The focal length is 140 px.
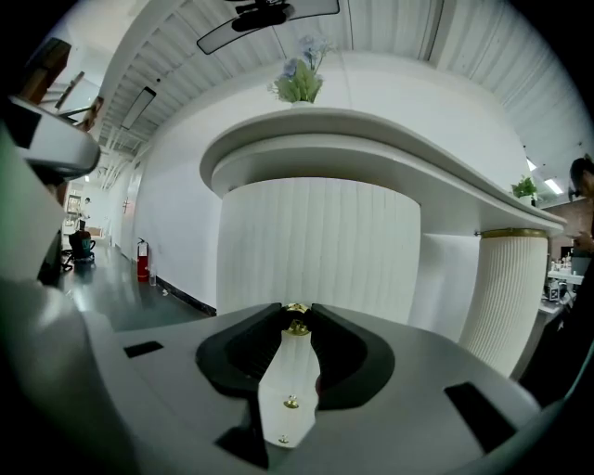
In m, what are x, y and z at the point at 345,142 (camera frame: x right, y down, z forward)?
(0.043, -0.084, 0.108)

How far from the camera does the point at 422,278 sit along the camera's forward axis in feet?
1.732

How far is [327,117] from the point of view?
9.4 centimetres

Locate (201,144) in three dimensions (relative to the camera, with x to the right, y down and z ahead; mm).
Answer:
(-884, -857, 1018)

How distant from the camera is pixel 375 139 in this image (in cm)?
10.5

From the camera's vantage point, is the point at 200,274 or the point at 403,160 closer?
the point at 403,160

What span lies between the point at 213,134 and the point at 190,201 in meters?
0.633

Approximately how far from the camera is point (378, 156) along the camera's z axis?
108 millimetres

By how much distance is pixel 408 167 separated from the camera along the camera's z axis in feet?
0.360

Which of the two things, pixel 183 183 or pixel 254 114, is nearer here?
pixel 254 114

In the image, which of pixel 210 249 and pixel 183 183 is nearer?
pixel 210 249

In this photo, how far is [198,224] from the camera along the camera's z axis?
0.937 metres

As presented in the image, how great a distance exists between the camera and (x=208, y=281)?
2.886 ft

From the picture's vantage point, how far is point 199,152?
1.014 m

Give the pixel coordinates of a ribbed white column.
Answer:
(506, 296)

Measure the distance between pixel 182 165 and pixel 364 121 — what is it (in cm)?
166.8

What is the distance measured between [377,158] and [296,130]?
79 millimetres

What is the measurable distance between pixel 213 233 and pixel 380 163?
3.300ft
